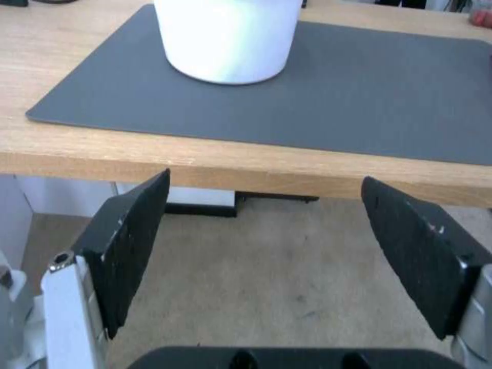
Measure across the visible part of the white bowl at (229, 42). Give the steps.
Actual size: about 17.4 cm
Edge pixels: (163, 42), (291, 42)
Size in pixels = 291 - 163 = 128 px
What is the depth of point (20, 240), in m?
1.116
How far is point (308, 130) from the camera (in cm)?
28.5
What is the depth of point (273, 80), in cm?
35.8
